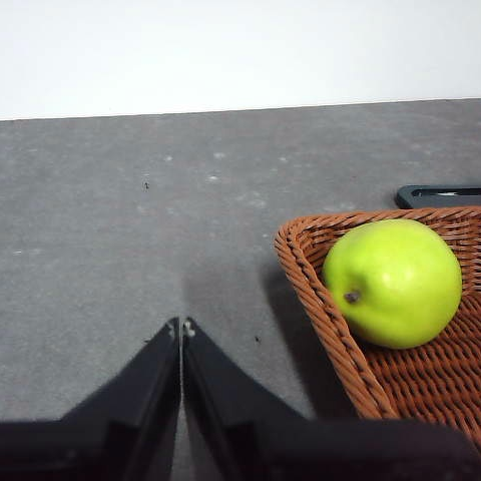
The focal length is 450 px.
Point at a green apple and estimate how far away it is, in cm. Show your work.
Location: (390, 271)
Edges: (363, 224), (430, 340)
Size in the image = sqrt((430 - 363)^2 + (340 - 224)^2) = 134 px
Actual size ≈ 7.2 cm
Depth = focal length * actual size / size in the image = 450 * 7.2 / 134 = 24.2 cm
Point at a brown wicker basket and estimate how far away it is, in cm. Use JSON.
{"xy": [439, 381], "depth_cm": 25.0}
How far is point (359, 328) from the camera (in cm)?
24.7
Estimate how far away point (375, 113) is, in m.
0.70
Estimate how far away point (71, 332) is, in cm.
30.8
